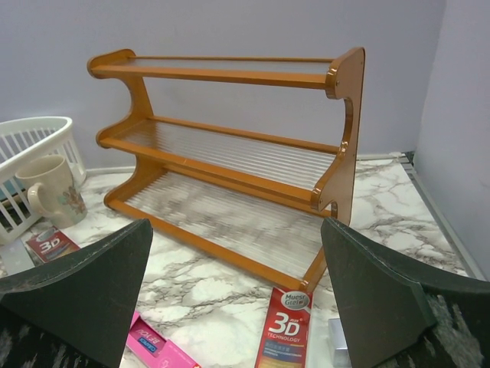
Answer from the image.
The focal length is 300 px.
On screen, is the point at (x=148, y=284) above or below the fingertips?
Below
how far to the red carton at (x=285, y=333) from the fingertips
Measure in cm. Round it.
Approx. 27 cm
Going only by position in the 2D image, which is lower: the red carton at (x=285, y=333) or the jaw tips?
The red carton at (x=285, y=333)
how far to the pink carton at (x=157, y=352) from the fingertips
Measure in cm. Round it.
Approx. 31 cm
